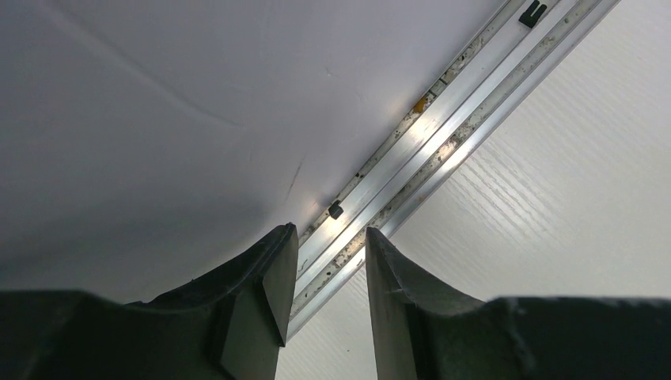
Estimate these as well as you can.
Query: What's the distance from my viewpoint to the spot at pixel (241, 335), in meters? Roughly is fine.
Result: About 0.08 meters
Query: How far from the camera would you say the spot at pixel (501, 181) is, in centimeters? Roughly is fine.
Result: About 22 centimeters
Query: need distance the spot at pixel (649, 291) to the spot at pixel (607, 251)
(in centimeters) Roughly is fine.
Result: About 3 centimeters
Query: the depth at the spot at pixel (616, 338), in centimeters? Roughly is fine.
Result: About 3 centimeters
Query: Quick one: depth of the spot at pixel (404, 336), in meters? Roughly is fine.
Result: About 0.06 meters
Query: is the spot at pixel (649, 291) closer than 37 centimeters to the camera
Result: Yes
